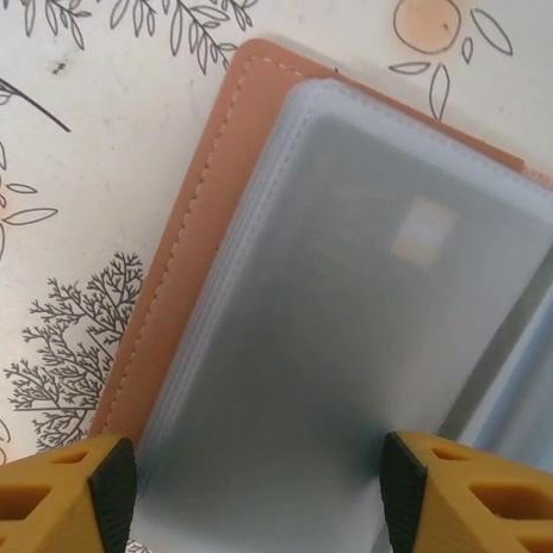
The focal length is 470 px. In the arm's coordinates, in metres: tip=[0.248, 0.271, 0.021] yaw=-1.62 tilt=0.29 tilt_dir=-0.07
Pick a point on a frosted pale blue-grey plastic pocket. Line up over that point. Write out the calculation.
Frosted pale blue-grey plastic pocket: at (219, 395)
Where the gripper would land: (259, 456)
Gap right in the picture ≈ -0.007 m
Gap up in the picture ≈ 0.013 m
Picture right, in the arm's axes = (cos(yaw), sin(yaw)) = (cos(-1.62), sin(-1.62)) = (-0.049, -0.999)
Picture up, in the arm's axes = (-sin(yaw), cos(yaw)) = (0.999, -0.049)
Move = gap right × picture right + gap up × picture up = -0.007 × (-0.049, -0.999) + 0.013 × (0.999, -0.049) = (0.013, 0.006) m
Target = tip + move = (0.248, 0.271) + (0.013, 0.006) = (0.261, 0.277) m
Distance to move = √(0.013² + 0.006²) = 0.014 m
Already lined up (within 0.02 m)? 0.014 < 0.02, so yes
